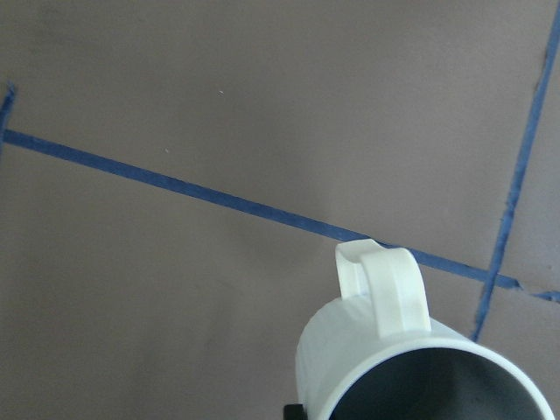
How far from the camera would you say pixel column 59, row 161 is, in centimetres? 30.3 cm.
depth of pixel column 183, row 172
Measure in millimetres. 313 mm.
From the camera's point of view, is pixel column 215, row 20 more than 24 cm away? Yes.
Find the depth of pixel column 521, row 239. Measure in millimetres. 344 mm.
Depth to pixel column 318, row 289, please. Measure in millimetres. 328 mm.
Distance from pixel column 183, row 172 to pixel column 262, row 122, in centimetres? 7.3 cm.
